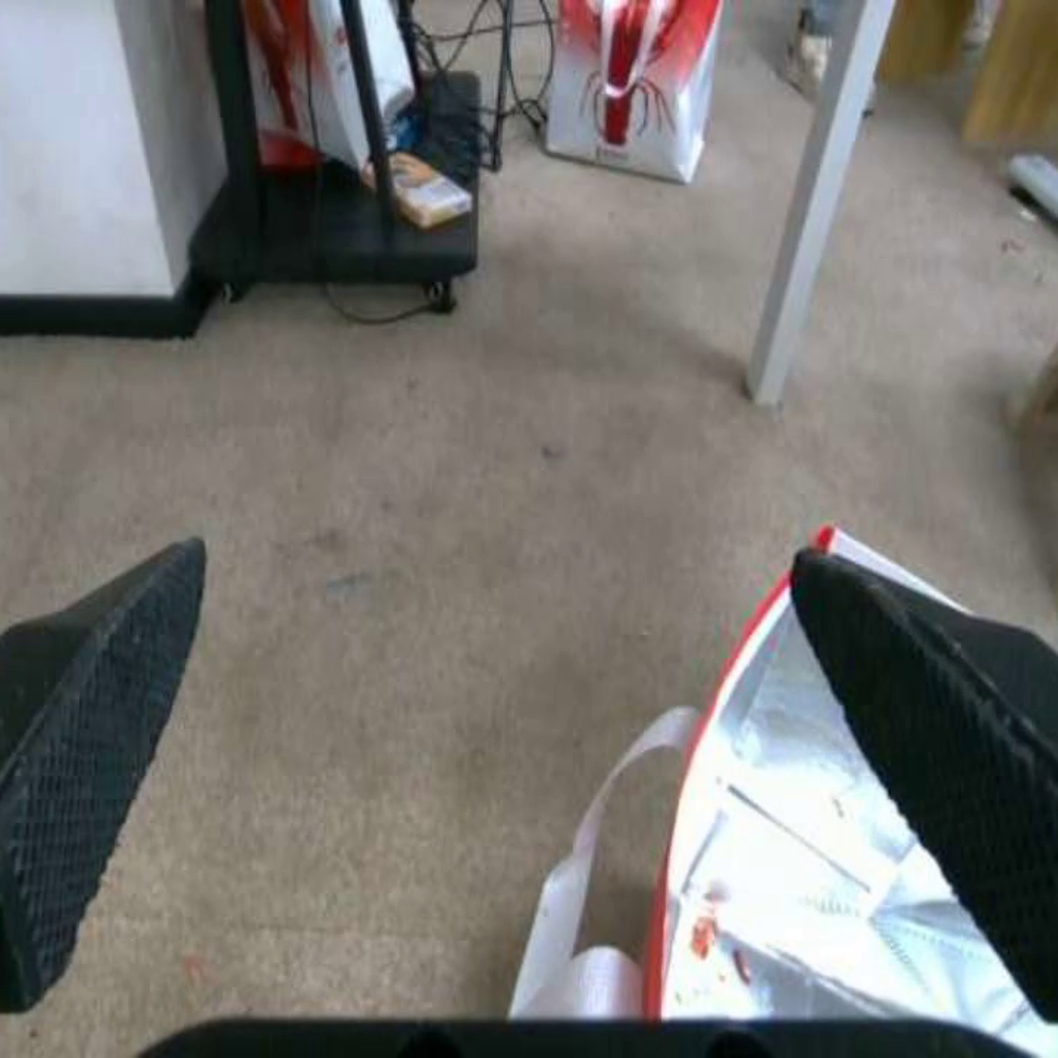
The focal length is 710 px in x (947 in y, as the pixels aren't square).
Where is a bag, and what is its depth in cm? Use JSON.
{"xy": [631, 93], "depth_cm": 128.8}
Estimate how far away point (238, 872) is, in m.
0.537
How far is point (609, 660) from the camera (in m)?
0.669
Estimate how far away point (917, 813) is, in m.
0.093
